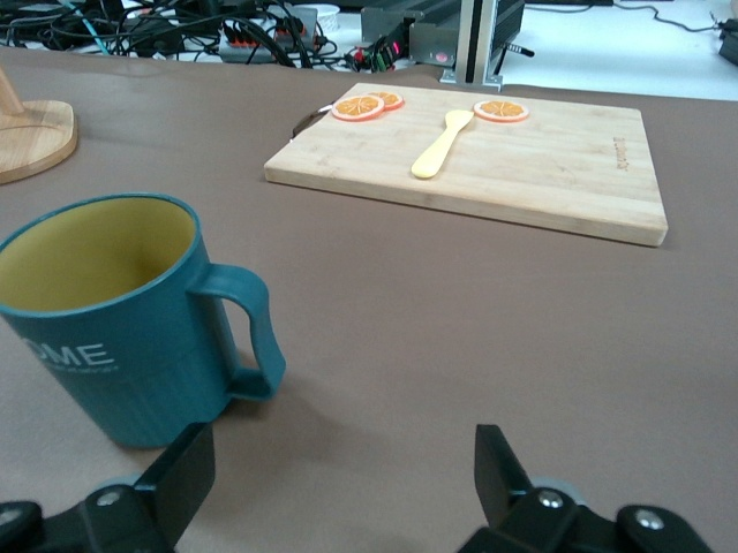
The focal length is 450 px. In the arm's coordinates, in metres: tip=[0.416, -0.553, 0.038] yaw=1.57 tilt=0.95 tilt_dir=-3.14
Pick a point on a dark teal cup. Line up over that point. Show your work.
Dark teal cup: at (150, 373)
Going straight down, the gripper lands at: (351, 504)
Error right in the picture ≈ -0.081 m
Error up in the picture ≈ 0.032 m
Picture right, in the arm's axes = (cos(yaw), sin(yaw)) = (cos(1.57), sin(1.57)) = (0.001, 1.000)
Picture up, in the arm's axes = (-sin(yaw), cos(yaw)) = (-1.000, 0.001)
Move = error right · picture right + error up · picture up = -0.081 · (0.001, 1.000) + 0.032 · (-1.000, 0.001) = (-0.032, -0.081) m
Target = tip + move = (0.416, -0.553) + (-0.032, -0.081) = (0.384, -0.634) m
Length of the move = √((-0.032)² + (-0.081)²) = 0.087 m
Lined up before moving (within 0.02 m)? 0.087 ≥ 0.02, so no
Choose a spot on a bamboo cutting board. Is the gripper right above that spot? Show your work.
Bamboo cutting board: at (570, 169)
Going straight down, the gripper lands at: (351, 504)
Error right in the picture ≈ 0.182 m
Error up in the picture ≈ 0.265 m
Picture right, in the arm's axes = (cos(yaw), sin(yaw)) = (cos(1.57), sin(1.57)) = (0.001, 1.000)
Picture up, in the arm's axes = (-sin(yaw), cos(yaw)) = (-1.000, 0.001)
Move = error right · picture right + error up · picture up = 0.182 · (0.001, 1.000) + 0.265 · (-1.000, 0.001) = (-0.265, 0.182) m
Target = tip + move = (0.416, -0.553) + (-0.265, 0.182) = (0.151, -0.371) m
Length of the move = √((-0.265)² + 0.182²) = 0.321 m
Lined up (within 0.02 m)? 0.321 ≥ 0.02, so no
